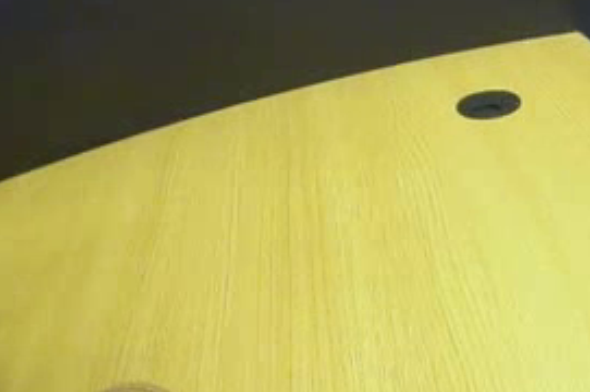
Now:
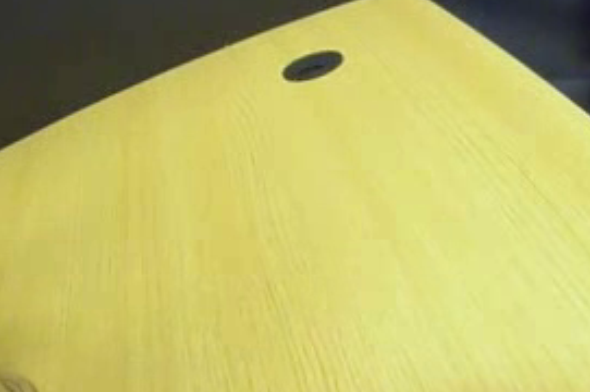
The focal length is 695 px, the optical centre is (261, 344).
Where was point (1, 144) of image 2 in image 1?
[145, 128]
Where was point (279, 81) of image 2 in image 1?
[451, 114]
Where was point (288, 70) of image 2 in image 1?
[461, 104]
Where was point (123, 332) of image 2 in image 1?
[284, 351]
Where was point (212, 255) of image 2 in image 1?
[386, 285]
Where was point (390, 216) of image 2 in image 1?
[578, 275]
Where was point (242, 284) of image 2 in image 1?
[420, 321]
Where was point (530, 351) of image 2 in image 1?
out of view
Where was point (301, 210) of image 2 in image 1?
[484, 252]
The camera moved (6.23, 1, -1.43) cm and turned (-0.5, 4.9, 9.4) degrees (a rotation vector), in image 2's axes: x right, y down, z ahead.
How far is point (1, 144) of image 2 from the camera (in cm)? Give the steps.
Match in image 1: (145, 128)
Lens distortion: too large to triangulate
Estimated depth ~ 69.5 cm
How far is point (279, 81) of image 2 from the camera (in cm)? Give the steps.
Match in image 1: (451, 114)
Lens distortion: too large to triangulate
Estimated depth ~ 55.7 cm
